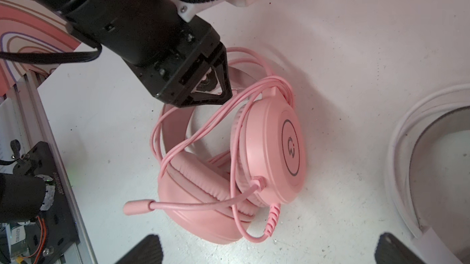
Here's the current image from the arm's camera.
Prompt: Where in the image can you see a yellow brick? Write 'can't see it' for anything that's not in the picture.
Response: can't see it

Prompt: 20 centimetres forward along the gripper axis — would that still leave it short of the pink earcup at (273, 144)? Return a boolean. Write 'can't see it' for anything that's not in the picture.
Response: false

